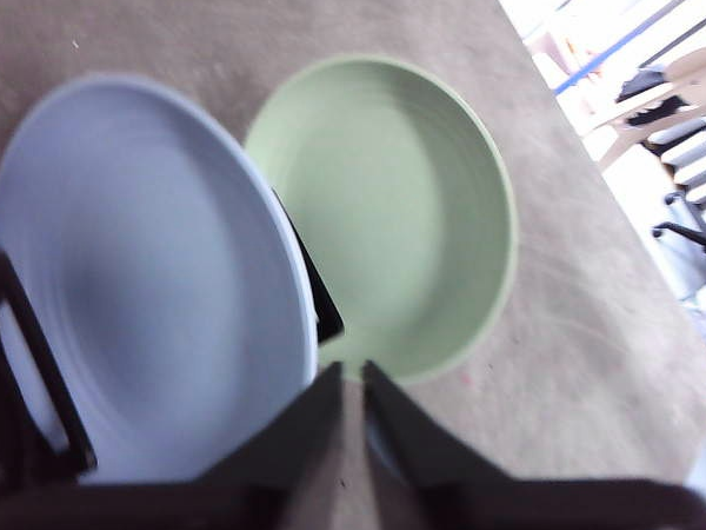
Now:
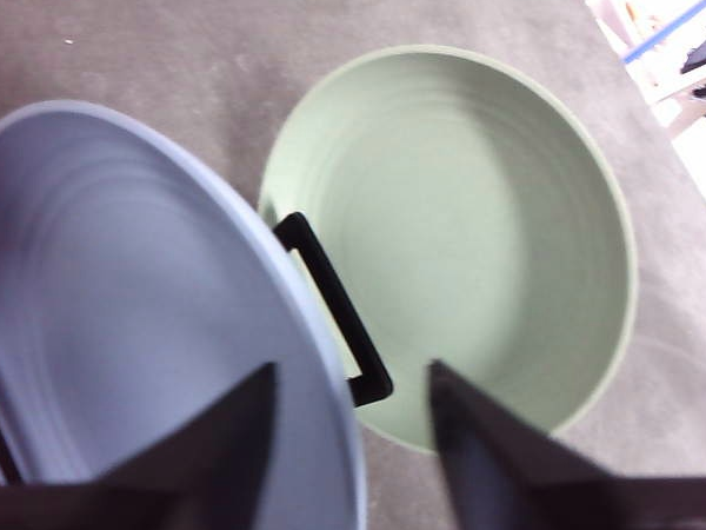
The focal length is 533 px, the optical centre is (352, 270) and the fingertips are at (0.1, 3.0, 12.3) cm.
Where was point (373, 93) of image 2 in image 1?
[330, 92]
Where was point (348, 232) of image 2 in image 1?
[309, 208]
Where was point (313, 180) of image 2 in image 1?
[280, 164]
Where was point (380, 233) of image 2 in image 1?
[334, 209]
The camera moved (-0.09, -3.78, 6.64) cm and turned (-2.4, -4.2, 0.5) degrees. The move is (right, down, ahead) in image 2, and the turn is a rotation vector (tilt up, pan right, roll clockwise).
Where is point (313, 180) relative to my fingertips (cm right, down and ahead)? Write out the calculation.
In image 1: (280, 164)
Lens distortion: small
Corrected for the turn = (280, 164) rotated by (2.4, 4.2, -0.5) degrees = (318, 142)
Disparity in y = 142 − 180 = -38 px
Pixels from centre = 142 − 270 = -128 px
Depth = (focal length × move down − pixels from centre × move ahead) / disparity = (533 × (-3.78) − (-128) × 6.64) / (-38) = (-2014.74 − (-849.92)) / (-38) = -1164.82 / (-38) = 30.7 cm
Right of the camera = (x − centre x) × depth / focal length = (313 − 352) × 30.7 / 533 = -2.2 cm
Down from the camera = (y − centre y) × depth / focal length = (180 − 270) × 30.7 / 533 = -5.2 cm
From the fingertips = (right, down, depth) − fingertips = (-2.2, -5.2, 30.7) − (0.1, 3.0, 12.3) = (-2.3, -8.2, 18.4) cm
Would the fingertips close on that exact spot? no
